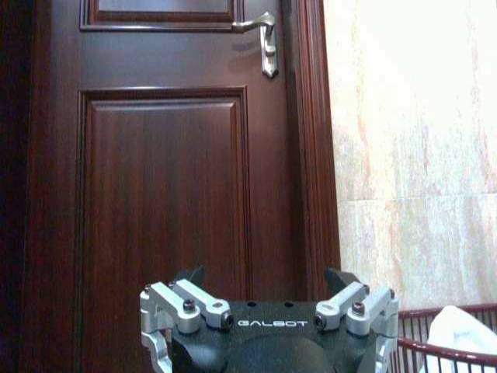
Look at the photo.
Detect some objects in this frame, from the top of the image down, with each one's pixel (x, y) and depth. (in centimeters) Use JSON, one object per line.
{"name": "brown wooden door", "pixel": [161, 145], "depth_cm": 64.8}
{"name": "white cloth", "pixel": [453, 328], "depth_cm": 48.5}

